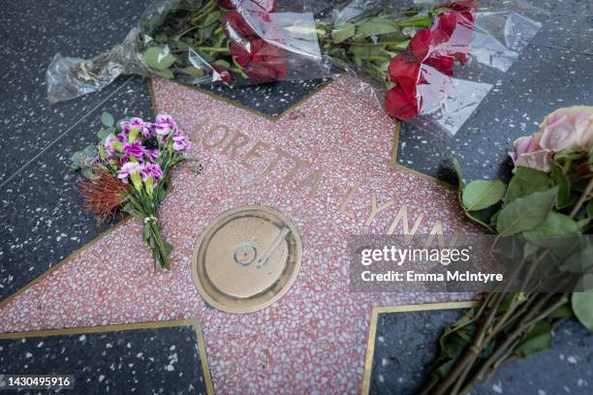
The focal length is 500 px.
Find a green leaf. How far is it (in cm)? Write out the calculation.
Location: (525, 212)
Edge pixels: (497, 229), (557, 193)
Span in pixels = √((557 − 497)² + (229 − 193)²) = 70 px
Actual span ≈ 7.2 cm
Distance from the camera = focal length × actual span ÷ span in pixels = 500 × 7.2 ÷ 70 = 51.4 cm
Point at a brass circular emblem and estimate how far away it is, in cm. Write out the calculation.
Location: (246, 258)
Edge pixels: (202, 296), (291, 221)
Span in pixels = √((291 − 202)² + (296 − 221)²) = 116 px
Actual span ≈ 14.5 cm
Distance from the camera = focal length × actual span ÷ span in pixels = 500 × 14.5 ÷ 116 = 62.5 cm
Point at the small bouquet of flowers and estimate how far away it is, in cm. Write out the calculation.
Location: (132, 172)
Edge pixels: (132, 118), (155, 267)
Span in pixels = √((155 − 132)² + (267 − 118)²) = 151 px
Actual span ≈ 20.4 cm
Distance from the camera = focal length × actual span ÷ span in pixels = 500 × 20.4 ÷ 151 = 67.5 cm
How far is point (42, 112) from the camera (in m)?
0.83
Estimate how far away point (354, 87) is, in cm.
74.2
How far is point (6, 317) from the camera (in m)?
0.65
